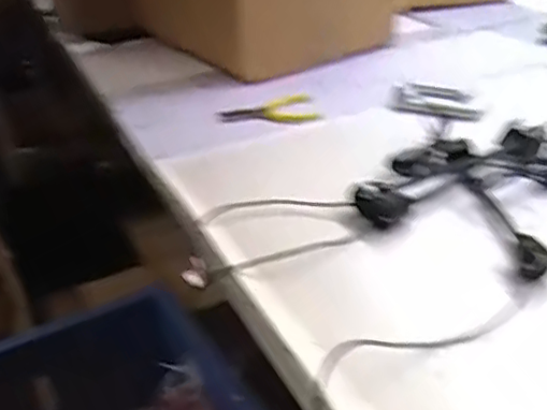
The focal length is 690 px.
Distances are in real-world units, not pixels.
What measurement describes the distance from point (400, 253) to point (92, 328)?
48.8 cm

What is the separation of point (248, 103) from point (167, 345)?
13.87 inches

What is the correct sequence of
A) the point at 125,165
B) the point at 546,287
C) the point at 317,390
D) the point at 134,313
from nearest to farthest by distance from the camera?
the point at 317,390 → the point at 546,287 → the point at 134,313 → the point at 125,165

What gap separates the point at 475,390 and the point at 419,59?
660mm

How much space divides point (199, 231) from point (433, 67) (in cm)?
52.8

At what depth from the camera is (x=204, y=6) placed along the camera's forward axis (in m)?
1.298

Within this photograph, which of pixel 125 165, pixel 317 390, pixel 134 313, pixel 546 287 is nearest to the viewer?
pixel 317 390

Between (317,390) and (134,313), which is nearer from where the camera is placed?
(317,390)

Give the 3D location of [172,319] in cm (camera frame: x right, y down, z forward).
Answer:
(-13.8, 15.6, 93.9)

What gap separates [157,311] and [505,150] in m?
0.504

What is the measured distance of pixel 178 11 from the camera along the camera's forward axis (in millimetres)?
1268

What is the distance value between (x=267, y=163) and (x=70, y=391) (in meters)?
0.411

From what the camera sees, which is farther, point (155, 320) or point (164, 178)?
point (155, 320)

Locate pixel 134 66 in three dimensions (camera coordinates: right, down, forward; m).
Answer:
(-0.254, -0.255, 1.263)

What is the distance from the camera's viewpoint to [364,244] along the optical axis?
21.84 inches

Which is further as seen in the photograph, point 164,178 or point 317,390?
point 164,178

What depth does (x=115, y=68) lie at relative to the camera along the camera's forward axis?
4.094ft

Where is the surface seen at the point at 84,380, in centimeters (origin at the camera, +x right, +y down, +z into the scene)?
(-24.9, 23.2, 91.0)

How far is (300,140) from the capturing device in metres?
0.779

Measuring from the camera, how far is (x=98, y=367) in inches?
35.99

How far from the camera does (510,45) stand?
3.312 ft

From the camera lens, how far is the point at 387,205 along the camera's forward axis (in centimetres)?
57.8

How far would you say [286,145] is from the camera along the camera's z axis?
777 millimetres
